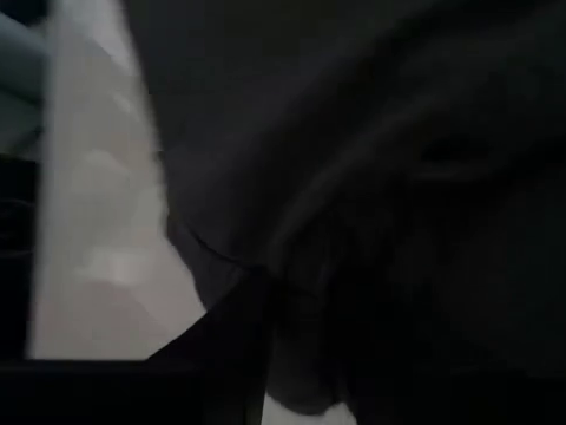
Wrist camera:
Operator: Let me know the depth of the charcoal-grey garment at (399, 133).
Robot: 11.5 cm
Operator: Which horizontal and vertical shift centers the end effector on the charcoal-grey garment at (399, 133)?
Robot: 3.1 cm right, then 3.8 cm up
